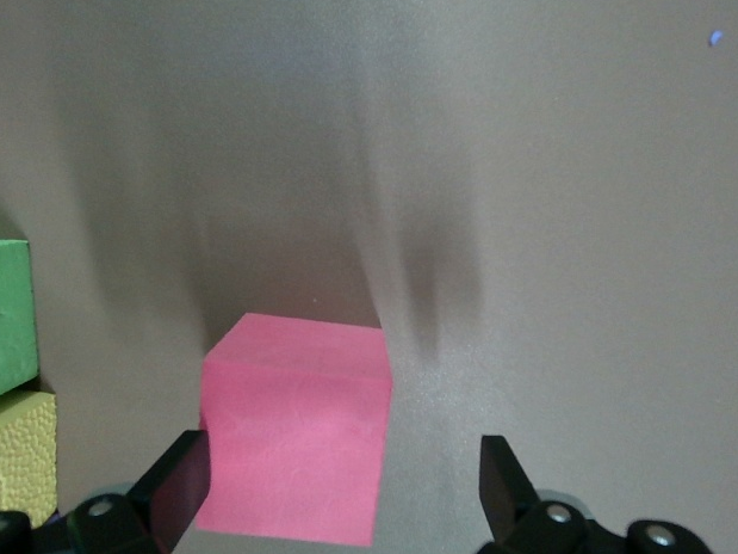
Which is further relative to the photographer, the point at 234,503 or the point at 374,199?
the point at 374,199

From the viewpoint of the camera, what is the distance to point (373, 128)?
0.611 ft

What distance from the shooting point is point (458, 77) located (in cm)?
18.3

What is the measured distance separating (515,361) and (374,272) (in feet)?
0.243

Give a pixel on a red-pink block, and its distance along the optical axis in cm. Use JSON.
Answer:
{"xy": [297, 426], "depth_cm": 14.4}

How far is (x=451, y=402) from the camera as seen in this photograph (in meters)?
0.206

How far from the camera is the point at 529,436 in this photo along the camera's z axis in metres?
0.209

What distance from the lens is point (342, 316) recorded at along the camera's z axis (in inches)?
7.83

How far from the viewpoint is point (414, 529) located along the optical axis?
21.7cm

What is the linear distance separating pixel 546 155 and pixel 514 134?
16mm

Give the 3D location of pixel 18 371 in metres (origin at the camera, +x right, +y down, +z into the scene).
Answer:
(-0.144, 0.039, 0.189)

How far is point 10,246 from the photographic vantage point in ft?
0.600

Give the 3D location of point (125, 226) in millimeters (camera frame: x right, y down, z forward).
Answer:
(-101, -21, 191)

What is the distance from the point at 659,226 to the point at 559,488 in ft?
0.418

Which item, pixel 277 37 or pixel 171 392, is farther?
pixel 171 392

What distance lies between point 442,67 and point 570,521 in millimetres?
160

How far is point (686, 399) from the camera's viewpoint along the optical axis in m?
0.207
